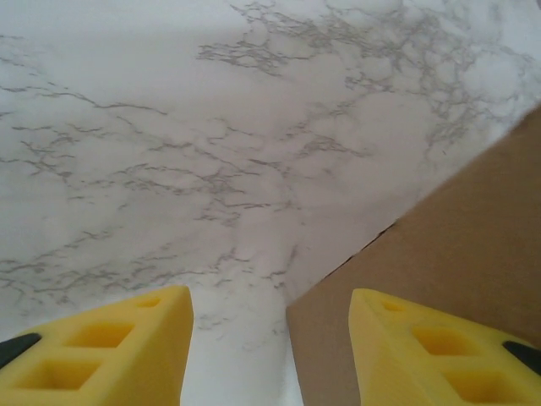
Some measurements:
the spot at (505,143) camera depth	7.2 cm
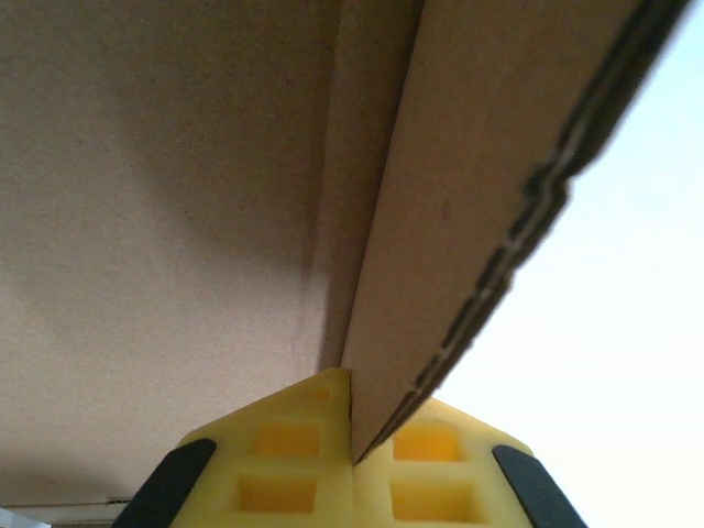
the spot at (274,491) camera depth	5.9 cm
